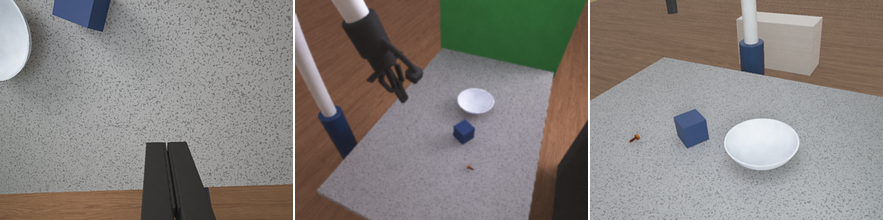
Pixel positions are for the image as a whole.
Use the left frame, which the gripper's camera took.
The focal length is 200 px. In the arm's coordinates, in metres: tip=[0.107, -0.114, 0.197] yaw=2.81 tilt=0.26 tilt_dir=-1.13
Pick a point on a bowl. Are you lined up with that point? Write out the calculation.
Bowl: pixel (1, 35)
Spot straight below the gripper: (178, 87)
Error right in the image ≈ -0.308 m
Error up in the image ≈ 0.086 m
Image right, in the arm's axes = (cos(yaw), sin(yaw)) = (cos(2.81), sin(2.81)) = (-0.946, 0.326)
Image up, in the arm's axes = (-sin(yaw), cos(yaw)) = (-0.326, -0.946)
Move = error right × image right + error up × image up = -0.308 × (-0.946, 0.326) + 0.086 × (-0.326, -0.946) = (0.263, -0.182) m
New position = tip + move = (0.107, -0.114) + (0.263, -0.182) = (0.370, -0.296) m
Distance to move = √(0.263² + (-0.182)²) = 0.320 m
Lined up (within 0.02 m)? 0.320 ≥ 0.02, so no
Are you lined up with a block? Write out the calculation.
Block: pixel (82, 5)
Spot straight below the gripper: (178, 87)
Error right in the image ≈ -0.127 m
Error up in the image ≈ 0.114 m
Image right, in the arm's axes = (cos(yaw), sin(yaw)) = (cos(2.81), sin(2.81)) = (-0.946, 0.326)
Image up, in the arm's axes = (-sin(yaw), cos(yaw)) = (-0.326, -0.946)
Move = error right × image right + error up × image up = -0.127 × (-0.946, 0.326) + 0.114 × (-0.326, -0.946) = (0.083, -0.149) m
New position = tip + move = (0.107, -0.114) + (0.083, -0.149) = (0.190, -0.263) m
Distance to move = √(0.083² + (-0.149)²) = 0.171 m
Lined up (within 0.02 m)? 0.171 ≥ 0.02, so no
